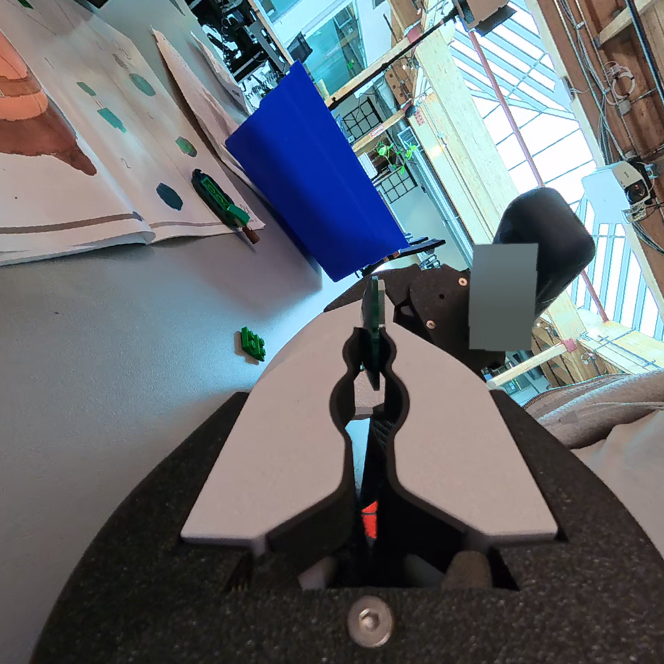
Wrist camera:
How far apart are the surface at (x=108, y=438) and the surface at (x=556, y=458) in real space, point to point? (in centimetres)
~12.3 centimetres.

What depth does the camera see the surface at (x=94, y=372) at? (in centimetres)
~13.2 centimetres.

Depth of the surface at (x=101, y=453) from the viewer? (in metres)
~0.118 metres.

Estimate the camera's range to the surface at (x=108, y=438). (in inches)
~4.8 inches.

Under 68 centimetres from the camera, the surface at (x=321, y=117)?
Yes.

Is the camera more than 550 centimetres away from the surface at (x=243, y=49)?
No.

